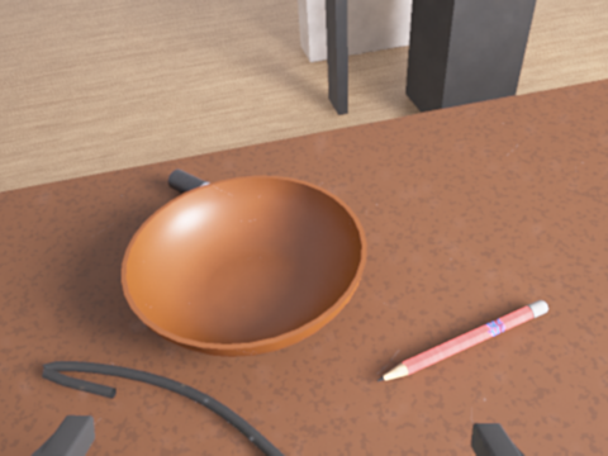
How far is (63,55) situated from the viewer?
7.604 ft

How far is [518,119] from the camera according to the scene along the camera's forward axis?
50.9cm

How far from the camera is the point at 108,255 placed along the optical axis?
40.2cm

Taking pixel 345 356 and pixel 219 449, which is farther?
pixel 345 356

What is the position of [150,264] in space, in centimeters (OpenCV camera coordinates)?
(-10.6, 2.5, 35.9)

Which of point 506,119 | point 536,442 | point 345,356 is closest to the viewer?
point 536,442

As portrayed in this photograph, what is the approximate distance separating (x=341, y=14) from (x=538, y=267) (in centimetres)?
133.0

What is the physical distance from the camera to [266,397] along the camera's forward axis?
0.996 ft

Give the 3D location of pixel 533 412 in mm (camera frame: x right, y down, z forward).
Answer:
(123, 99, 289)

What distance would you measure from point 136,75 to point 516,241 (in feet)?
6.575

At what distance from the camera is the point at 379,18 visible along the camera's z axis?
2.020 m

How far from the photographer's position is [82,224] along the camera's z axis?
0.432 meters

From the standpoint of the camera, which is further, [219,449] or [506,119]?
[506,119]

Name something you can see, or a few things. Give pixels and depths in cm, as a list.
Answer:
- bowl [245, 265]: 37.9 cm
- pencil [466, 340]: 31.6 cm

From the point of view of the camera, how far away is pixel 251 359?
324 mm

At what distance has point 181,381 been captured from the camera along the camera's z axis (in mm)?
314

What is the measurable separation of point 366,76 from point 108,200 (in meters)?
1.632

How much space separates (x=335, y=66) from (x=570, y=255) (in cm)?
138.6
